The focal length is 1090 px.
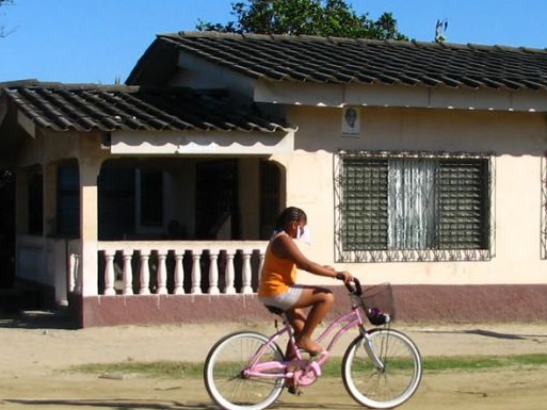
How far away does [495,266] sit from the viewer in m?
15.1

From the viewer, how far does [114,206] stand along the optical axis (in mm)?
18511

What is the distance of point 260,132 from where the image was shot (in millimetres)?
13478

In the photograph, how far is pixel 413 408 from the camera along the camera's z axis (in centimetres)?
861

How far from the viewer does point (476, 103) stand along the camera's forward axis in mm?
14472

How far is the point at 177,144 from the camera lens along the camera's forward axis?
43.3ft

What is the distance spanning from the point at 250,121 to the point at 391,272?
2.88m

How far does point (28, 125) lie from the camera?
540 inches

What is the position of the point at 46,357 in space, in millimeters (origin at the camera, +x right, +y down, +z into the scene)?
(-2422, 1626, 11628)

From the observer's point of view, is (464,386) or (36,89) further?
(36,89)

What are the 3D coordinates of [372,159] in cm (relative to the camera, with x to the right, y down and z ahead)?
(133, -61, 1464)

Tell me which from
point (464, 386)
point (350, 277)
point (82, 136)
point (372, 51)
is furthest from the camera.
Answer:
point (372, 51)

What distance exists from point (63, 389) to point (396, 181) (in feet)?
21.5

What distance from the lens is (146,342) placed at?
41.7 ft

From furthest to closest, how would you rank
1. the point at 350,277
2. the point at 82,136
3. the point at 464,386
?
the point at 82,136 → the point at 464,386 → the point at 350,277

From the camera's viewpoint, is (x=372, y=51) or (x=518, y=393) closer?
(x=518, y=393)

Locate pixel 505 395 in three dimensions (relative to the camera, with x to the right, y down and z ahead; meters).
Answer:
(1.99, 1.63, 9.29)

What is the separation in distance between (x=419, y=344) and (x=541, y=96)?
159 inches

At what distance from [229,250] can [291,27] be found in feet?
57.8

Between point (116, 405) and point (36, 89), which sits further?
point (36, 89)

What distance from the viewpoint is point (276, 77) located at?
535 inches

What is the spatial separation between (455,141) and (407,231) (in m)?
1.41

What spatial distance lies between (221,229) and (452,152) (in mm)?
3456
